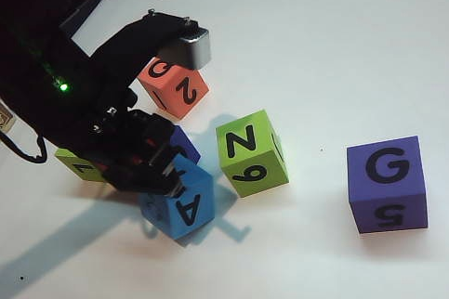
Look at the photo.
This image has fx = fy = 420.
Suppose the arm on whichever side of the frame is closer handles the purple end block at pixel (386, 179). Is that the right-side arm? yes
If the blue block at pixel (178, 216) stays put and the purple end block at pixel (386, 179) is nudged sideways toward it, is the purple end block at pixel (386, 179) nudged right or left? left
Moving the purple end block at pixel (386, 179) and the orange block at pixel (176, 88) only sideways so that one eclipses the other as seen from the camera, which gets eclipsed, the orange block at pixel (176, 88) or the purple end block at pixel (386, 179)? the orange block
